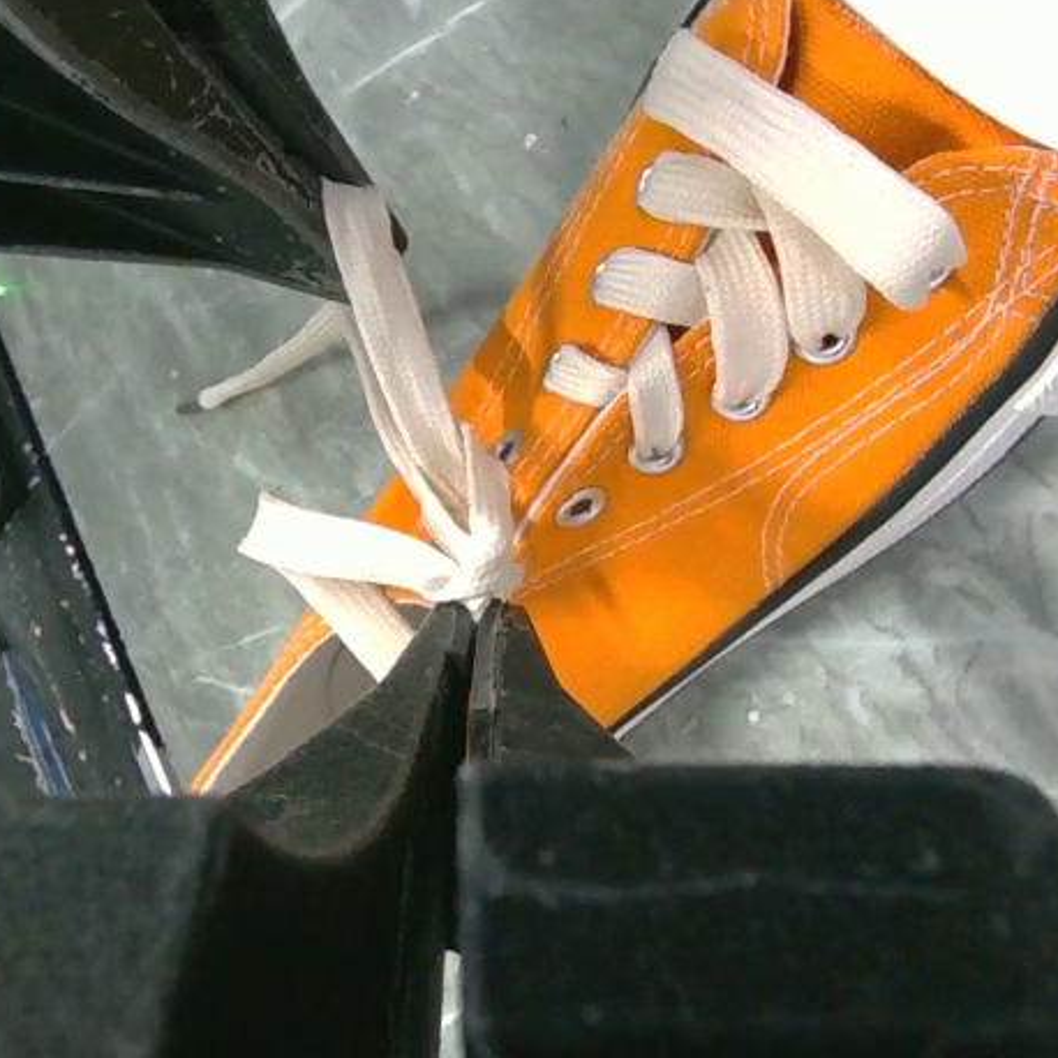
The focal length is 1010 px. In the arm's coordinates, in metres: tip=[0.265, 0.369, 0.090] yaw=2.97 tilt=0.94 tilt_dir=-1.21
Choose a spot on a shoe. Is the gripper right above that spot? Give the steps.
Shoe: at (869, 239)
Spot straight below the gripper: (615, 585)
Error right in the picture ≈ 0.050 m
Error up in the picture ≈ 0.053 m
Picture right, in the arm's axes = (cos(yaw), sin(yaw)) = (cos(2.97), sin(2.97)) = (-0.985, 0.171)
Picture up, in the arm's axes = (-sin(yaw), cos(yaw)) = (-0.171, -0.985)
Move = error right × picture right + error up × picture up = 0.050 × (-0.985, 0.171) + 0.053 × (-0.171, -0.985) = (-0.058, -0.044) m
New position = tip + move = (0.265, 0.369) + (-0.058, -0.044) = (0.207, 0.325) m
Distance to move = √((-0.058)² + (-0.044)²) = 0.073 m
Lined up (within 0.02 m)? 0.073 ≥ 0.02, so no
